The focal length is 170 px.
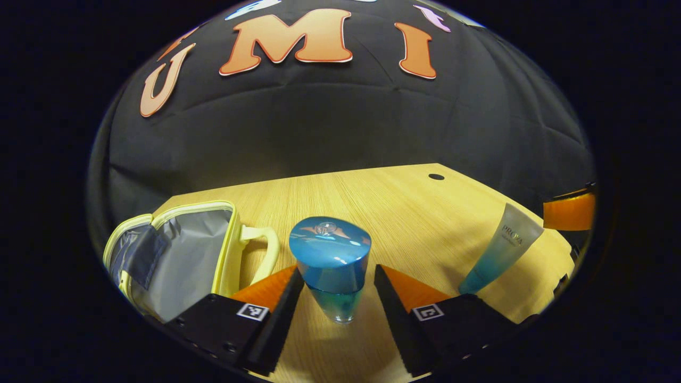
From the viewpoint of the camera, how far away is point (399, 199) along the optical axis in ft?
1.220

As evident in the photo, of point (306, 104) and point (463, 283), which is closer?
point (463, 283)

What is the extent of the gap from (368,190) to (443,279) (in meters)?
0.297

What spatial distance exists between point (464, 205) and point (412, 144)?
32.4 cm

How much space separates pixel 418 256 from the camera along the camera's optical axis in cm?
21.6

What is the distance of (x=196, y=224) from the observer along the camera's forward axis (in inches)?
9.74

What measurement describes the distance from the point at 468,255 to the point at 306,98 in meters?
0.539

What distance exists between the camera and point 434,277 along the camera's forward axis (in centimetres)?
17.7

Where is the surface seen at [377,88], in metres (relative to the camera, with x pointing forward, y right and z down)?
(0.406, 0.112, -0.362)

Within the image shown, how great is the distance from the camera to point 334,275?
0.083 m

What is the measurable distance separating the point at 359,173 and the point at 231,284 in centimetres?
47.0

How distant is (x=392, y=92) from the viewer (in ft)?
1.384

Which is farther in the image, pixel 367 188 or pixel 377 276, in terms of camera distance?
pixel 367 188

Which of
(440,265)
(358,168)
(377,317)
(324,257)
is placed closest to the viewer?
(324,257)

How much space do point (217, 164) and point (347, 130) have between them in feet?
1.397

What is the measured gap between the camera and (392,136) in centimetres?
51.6

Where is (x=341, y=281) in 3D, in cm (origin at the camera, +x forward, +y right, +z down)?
(8.6, 0.1, 5.7)

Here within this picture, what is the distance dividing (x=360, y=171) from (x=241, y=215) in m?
0.385

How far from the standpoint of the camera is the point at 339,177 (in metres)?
0.507

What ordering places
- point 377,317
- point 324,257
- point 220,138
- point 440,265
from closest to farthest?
point 324,257 < point 377,317 < point 440,265 < point 220,138

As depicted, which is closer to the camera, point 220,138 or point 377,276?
point 377,276

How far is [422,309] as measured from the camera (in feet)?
0.205

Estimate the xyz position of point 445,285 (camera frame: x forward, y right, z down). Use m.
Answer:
(0.160, 0.138, 0.135)
